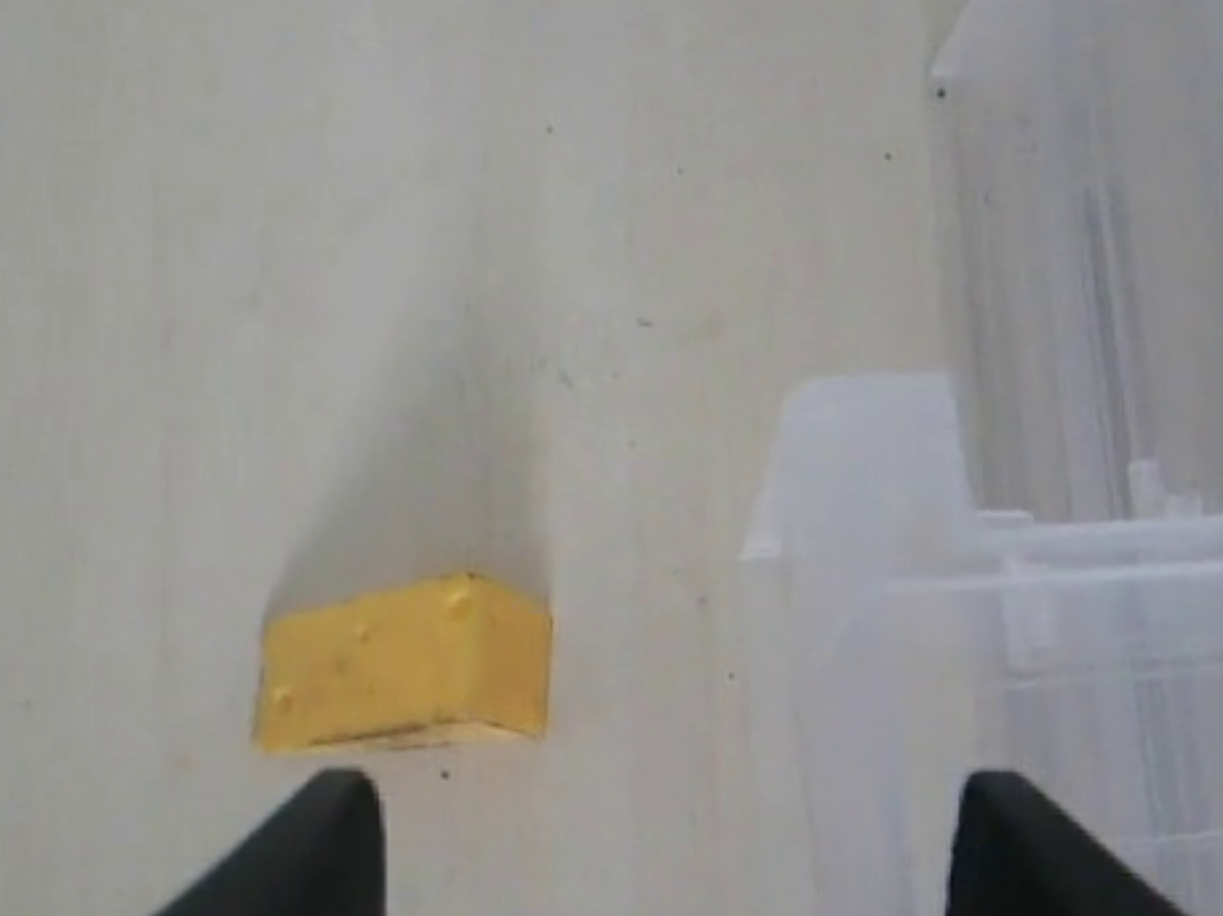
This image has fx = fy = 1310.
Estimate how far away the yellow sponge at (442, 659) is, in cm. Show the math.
Real size ≈ 7.0 cm
Opposite edges: (263, 671), (549, 653)
Size in the image = √((549 − 263)² + (671 − 653)²) = 287 px
Distance = focal length × real size / size in the image = 1310 × 7.0 / 287 = 32.0 cm
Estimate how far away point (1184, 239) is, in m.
0.269
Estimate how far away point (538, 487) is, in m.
0.356
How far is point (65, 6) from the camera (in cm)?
38.2
